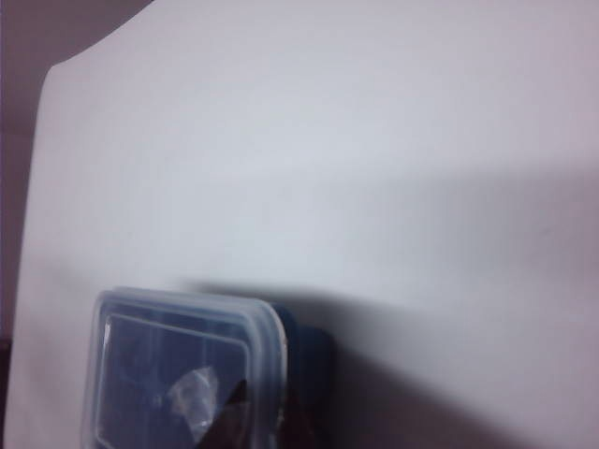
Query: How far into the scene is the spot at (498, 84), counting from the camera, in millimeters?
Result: About 108 millimeters.
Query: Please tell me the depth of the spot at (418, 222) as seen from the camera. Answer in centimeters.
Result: Its depth is about 12.1 centimeters.
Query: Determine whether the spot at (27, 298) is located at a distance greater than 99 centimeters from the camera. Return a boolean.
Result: false
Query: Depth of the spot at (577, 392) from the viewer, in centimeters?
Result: About 8.9 centimeters from the camera.
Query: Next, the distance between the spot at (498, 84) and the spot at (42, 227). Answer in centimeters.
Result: I'd say 46.7 centimeters.
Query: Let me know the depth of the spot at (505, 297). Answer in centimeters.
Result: I'd say 10.2 centimeters.
